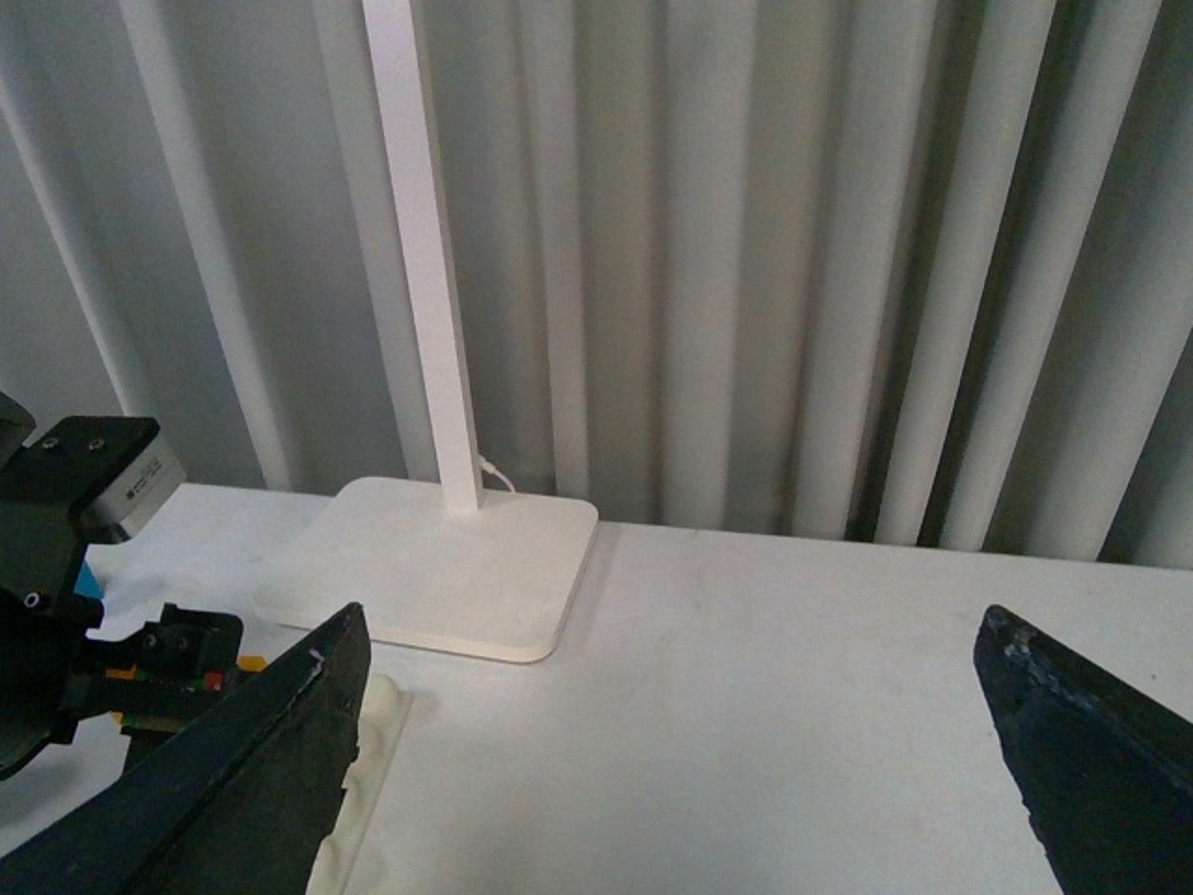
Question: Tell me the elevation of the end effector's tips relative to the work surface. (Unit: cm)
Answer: The drop is 26 centimeters.

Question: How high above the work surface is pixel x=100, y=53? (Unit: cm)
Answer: Its height is 32 centimeters.

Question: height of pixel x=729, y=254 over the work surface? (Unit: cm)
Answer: Its height is 20 centimeters.

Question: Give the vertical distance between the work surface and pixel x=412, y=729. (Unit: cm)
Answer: Its height is 0 centimeters.

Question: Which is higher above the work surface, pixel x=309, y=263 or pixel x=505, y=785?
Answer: It's pixel x=309, y=263.

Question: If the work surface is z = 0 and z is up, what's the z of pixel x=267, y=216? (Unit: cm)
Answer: It's 21 centimeters up.

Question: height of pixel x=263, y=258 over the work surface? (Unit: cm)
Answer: Its height is 18 centimeters.

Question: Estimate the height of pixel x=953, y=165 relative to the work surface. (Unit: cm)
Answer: It's 26 centimeters up.

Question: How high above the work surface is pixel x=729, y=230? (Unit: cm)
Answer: It's 22 centimeters up.

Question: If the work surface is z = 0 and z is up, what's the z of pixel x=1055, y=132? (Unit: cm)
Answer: Its height is 28 centimeters.

